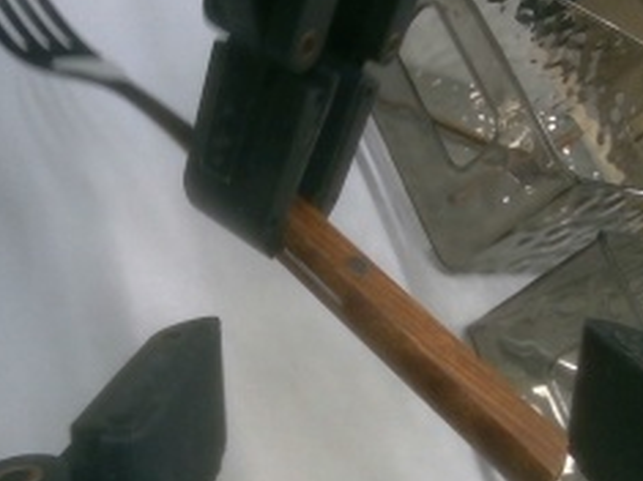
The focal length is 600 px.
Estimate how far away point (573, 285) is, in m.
0.229
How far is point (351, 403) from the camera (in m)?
0.215
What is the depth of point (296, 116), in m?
0.110
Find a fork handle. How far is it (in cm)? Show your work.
Pixel: (436, 364)
Opposite edges: (288, 233), (556, 474)
Apparent size = sqrt((556 - 288)**2 + (474 - 233)**2) = 360 px
Real size ~ 7.6 cm
Depth = focal length * real size / apparent size = 600 * 7.6 / 360 = 12.7 cm
